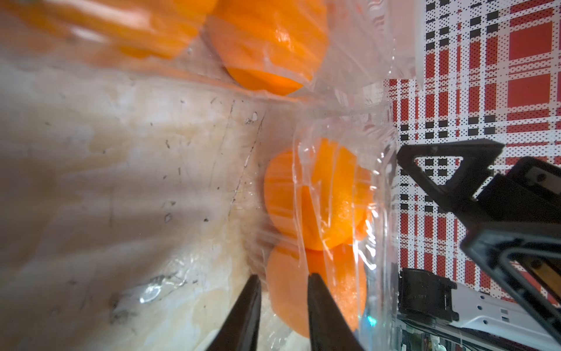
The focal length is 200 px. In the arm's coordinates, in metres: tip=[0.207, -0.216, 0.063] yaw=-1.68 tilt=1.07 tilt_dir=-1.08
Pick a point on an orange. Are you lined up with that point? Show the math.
Orange: at (269, 40)
Spot straight below the gripper: (214, 262)
Offset right in the picture ≈ -0.007 m, ignoring height (the point only appears right of the landing spot because of the viewpoint)
Offset up in the picture ≈ 0.112 m
Picture right, in the arm's axes = (cos(yaw), sin(yaw)) = (cos(-1.68), sin(-1.68)) = (-0.109, -0.994)
Picture up, in the arm's axes = (-sin(yaw), cos(yaw)) = (0.994, -0.109)
Move = offset right × picture right + offset up × picture up = -0.007 × (-0.109, -0.994) + 0.112 × (0.994, -0.109) = (0.112, -0.005) m
Target = tip + move = (0.207, -0.216) + (0.112, -0.005) = (0.319, -0.221) m
Length of the move = √(0.112² + (-0.005)²) = 0.112 m
Lined up (within 0.02 m)? 0.112 ≥ 0.02, so no
